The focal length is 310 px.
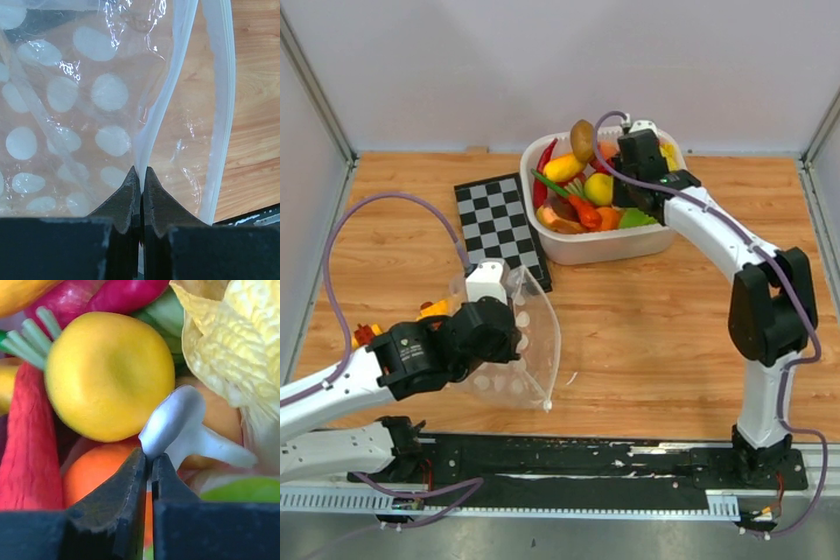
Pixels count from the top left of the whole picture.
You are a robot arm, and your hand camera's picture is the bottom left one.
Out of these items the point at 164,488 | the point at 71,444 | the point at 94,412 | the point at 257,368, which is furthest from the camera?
the point at 71,444

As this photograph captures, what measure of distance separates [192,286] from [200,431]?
0.242 ft

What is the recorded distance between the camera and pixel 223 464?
0.190m

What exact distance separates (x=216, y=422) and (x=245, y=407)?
0.031 meters

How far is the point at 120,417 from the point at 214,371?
0.180 feet

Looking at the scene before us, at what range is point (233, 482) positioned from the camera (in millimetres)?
158

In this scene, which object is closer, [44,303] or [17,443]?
[17,443]

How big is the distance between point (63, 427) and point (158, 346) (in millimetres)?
81

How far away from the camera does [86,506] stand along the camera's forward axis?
0.268 feet

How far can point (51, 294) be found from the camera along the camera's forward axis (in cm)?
21.8

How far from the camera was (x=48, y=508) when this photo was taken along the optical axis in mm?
160

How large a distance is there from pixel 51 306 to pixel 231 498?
17.7 centimetres

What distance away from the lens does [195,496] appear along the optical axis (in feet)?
0.290

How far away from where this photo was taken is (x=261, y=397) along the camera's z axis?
150 millimetres

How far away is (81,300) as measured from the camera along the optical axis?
220 mm

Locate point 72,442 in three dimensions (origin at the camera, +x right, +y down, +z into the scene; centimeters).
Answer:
(-4.3, 1.4, 20.3)

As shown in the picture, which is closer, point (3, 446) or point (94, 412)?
point (94, 412)

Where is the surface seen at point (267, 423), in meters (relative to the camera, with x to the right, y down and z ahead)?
(0.075, 0.002, 0.175)

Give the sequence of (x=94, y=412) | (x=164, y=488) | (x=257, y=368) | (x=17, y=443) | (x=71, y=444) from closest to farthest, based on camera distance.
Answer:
(x=164, y=488) → (x=257, y=368) → (x=94, y=412) → (x=17, y=443) → (x=71, y=444)

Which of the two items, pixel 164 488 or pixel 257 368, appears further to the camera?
pixel 257 368

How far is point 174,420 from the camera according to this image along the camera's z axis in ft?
0.439

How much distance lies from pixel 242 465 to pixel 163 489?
0.107 meters

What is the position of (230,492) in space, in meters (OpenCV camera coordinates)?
(0.046, 0.037, 0.152)
